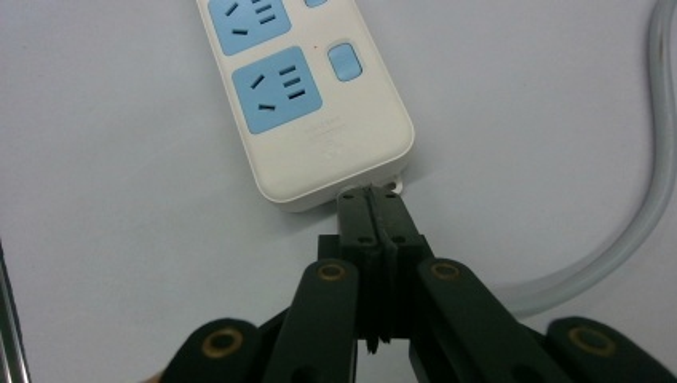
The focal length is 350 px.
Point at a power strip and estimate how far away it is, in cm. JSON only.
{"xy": [324, 128], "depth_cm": 14.7}
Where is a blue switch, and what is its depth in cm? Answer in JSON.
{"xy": [344, 59], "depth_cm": 15.4}
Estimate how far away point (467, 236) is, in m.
0.161
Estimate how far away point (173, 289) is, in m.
0.171
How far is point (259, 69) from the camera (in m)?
0.157
